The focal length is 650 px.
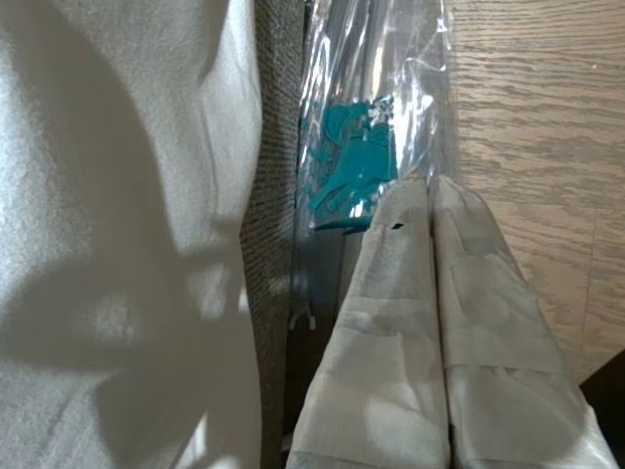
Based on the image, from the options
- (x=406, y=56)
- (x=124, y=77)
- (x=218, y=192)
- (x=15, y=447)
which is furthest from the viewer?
(x=406, y=56)

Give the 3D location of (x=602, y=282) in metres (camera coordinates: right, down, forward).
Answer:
(0.260, 0.044, 0.564)

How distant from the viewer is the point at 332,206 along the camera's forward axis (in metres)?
0.486

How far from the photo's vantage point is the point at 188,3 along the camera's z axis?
18.5 cm

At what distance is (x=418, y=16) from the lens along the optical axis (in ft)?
1.684

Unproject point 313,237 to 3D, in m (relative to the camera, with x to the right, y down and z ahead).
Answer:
(0.001, 0.003, 0.492)

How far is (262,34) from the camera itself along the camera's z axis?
0.984ft

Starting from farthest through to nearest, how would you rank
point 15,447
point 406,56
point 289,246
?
point 406,56
point 289,246
point 15,447

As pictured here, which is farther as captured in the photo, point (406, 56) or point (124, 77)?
point (406, 56)

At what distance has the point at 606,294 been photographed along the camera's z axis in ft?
1.854

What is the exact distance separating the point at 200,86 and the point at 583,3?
449mm

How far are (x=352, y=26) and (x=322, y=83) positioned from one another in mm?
51

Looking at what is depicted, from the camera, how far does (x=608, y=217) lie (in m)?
0.556

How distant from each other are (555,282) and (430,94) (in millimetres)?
206

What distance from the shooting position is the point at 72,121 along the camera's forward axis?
132mm

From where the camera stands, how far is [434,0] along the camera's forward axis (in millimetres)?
519

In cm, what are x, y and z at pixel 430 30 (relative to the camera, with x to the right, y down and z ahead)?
(9.6, -16.4, 51.8)

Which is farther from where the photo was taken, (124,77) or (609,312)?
(609,312)

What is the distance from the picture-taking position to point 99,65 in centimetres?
15.0

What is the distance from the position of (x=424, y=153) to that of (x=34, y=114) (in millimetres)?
407

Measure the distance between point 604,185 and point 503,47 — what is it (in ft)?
0.491

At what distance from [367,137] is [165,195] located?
1.054ft

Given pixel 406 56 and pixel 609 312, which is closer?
pixel 406 56
